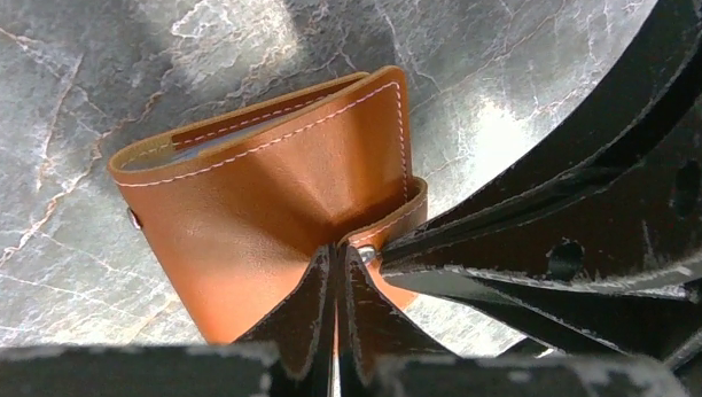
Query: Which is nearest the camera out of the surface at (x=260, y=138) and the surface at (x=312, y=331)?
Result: surface at (x=312, y=331)
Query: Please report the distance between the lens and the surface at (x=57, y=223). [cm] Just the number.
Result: 12.7
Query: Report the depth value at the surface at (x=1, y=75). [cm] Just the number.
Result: 10.3
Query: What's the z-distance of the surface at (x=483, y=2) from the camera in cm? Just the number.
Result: 14.3
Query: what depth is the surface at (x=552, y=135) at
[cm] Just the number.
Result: 11.2
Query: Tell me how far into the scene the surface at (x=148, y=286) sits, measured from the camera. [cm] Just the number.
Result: 15.2
